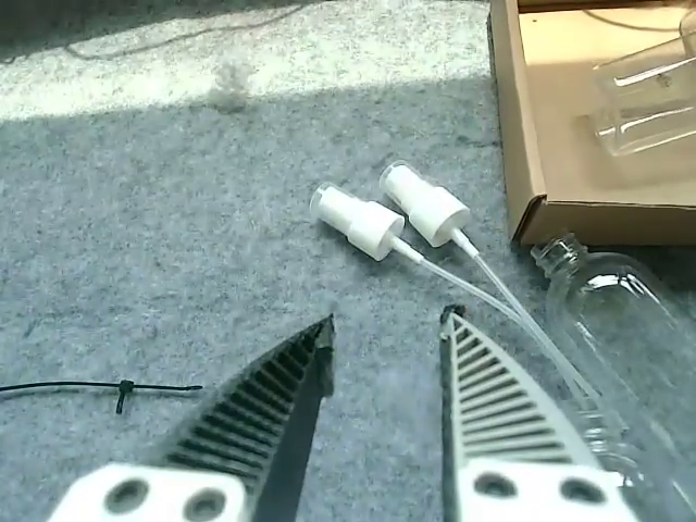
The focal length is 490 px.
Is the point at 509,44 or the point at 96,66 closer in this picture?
the point at 509,44

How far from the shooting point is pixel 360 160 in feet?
0.834

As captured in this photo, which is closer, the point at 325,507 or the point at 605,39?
the point at 325,507

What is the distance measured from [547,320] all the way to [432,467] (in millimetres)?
79

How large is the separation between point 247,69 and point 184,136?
0.181 ft

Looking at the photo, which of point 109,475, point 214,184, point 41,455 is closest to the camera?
point 109,475

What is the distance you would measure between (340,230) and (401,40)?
12.8cm

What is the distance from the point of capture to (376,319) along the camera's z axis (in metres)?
0.221

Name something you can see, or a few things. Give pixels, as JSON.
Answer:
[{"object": "clear topless bottle", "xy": [625, 327]}, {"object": "thin black cable tie", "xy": [121, 387]}]

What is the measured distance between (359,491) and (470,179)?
0.150 m

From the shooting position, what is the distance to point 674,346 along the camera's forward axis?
7.99 inches

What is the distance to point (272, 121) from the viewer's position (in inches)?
10.63

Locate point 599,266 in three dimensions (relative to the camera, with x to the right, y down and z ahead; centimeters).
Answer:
(11.1, 0.3, 21.7)

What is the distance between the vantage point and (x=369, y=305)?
0.734 feet

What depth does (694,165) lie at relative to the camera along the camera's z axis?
23.1 centimetres

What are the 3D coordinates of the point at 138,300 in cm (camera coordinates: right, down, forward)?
(-10.0, 1.9, 23.7)

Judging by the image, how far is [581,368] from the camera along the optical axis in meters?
0.204

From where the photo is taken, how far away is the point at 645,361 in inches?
7.95
